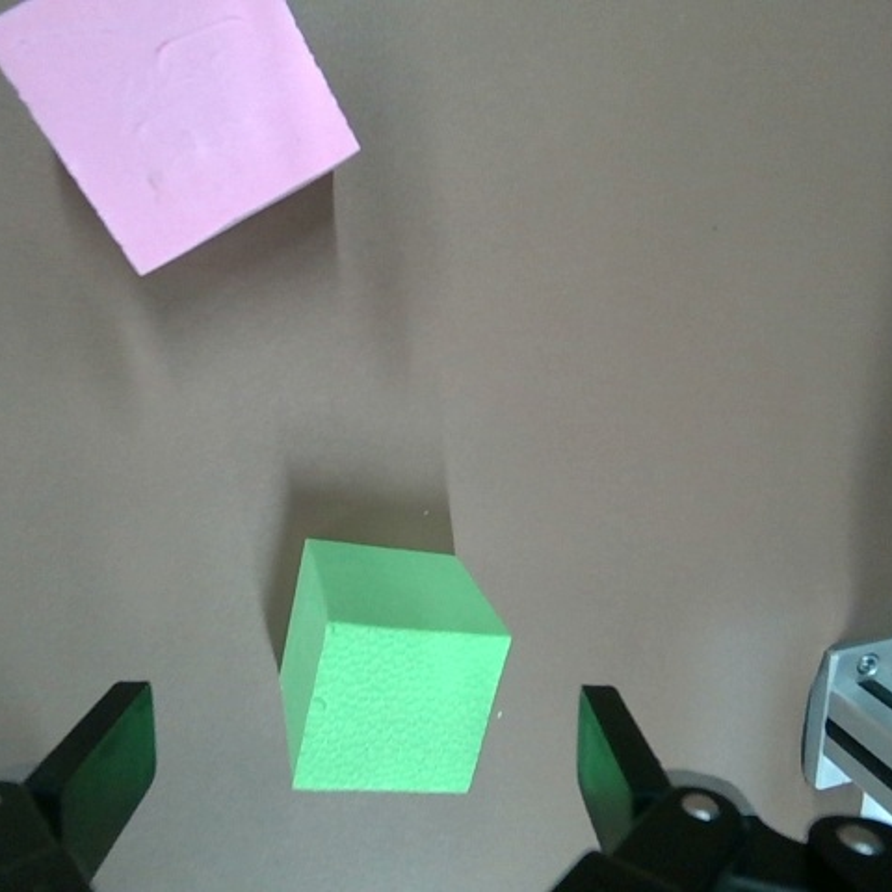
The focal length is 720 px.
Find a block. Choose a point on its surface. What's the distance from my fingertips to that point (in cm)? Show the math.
Where the fingertips would meet: pixel (365, 726), depth ~ 16.4 cm
Block: pixel (394, 642), depth ~ 21.7 cm
Ahead = object depth - fingertip depth = 21.7 - 16.4 = 5.3 cm
Right of the fingertips ~ 0.5 cm
Down from the fingertips ~ -0.6 cm
Total distance = sqrt(ahead**2 + right**2 + down**2) = sqrt(5.3**2 + 0.5**2 + (-0.6)**2) = 5.4 cm
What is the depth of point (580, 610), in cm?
30.4
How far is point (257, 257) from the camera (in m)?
0.236
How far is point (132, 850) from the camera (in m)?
0.289
